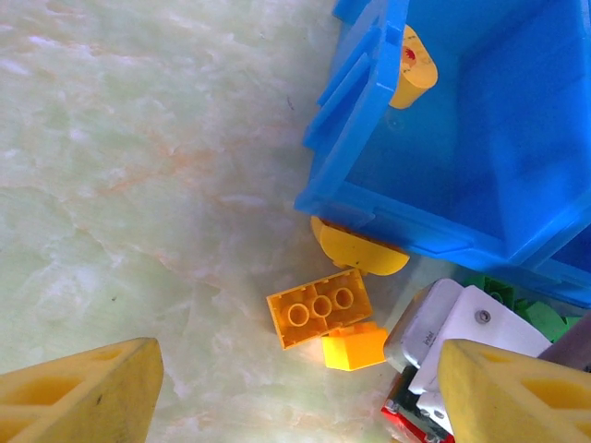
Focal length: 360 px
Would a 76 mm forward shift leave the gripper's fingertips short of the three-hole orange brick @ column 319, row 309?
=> Yes
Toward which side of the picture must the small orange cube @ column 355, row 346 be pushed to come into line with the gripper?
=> Left
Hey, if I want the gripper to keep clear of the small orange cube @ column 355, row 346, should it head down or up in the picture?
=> Up
